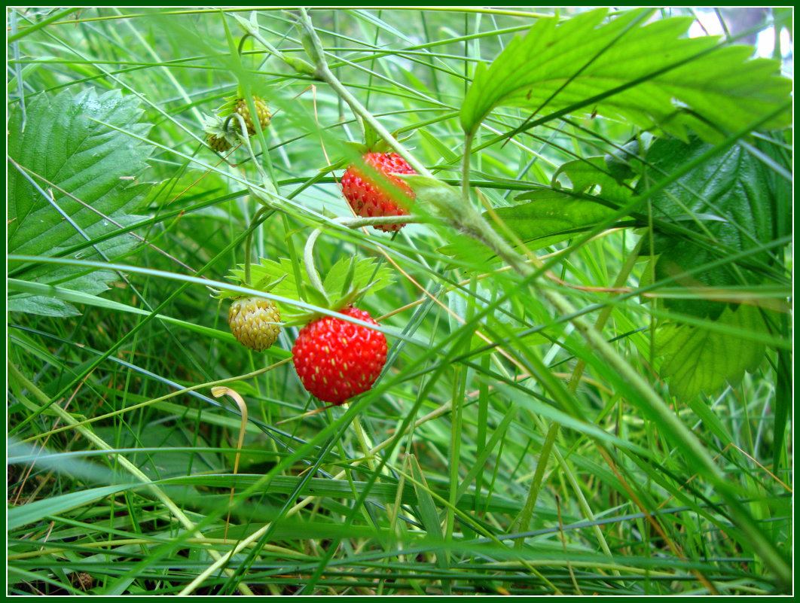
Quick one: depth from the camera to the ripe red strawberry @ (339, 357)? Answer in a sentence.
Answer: In this image, the depth of the ripe red strawberry @ (339, 357) is roughly 8.6 centimetres.
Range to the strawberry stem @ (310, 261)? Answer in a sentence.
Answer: The distance between the lens and the strawberry stem @ (310, 261) is 8.7 centimetres.
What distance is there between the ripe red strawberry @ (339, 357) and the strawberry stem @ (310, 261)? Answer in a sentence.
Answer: The estimated distance from the strawberry stem @ (310, 261) to the ripe red strawberry @ (339, 357) is 1.3 centimetres.
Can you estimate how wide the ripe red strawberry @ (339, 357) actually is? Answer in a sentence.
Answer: From the image, the width of the ripe red strawberry @ (339, 357) is estimated at 1.2 centimetres.
